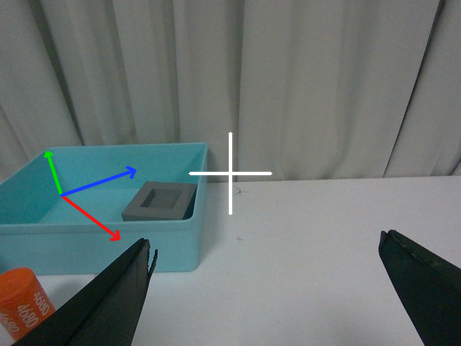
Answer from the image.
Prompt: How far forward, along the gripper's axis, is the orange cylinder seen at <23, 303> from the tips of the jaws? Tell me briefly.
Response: That'd be 11.7 cm.

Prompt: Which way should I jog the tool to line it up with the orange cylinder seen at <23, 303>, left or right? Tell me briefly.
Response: Confirmed: left.

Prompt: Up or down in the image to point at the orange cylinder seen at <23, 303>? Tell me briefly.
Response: Shift down, then it points at the orange cylinder seen at <23, 303>.

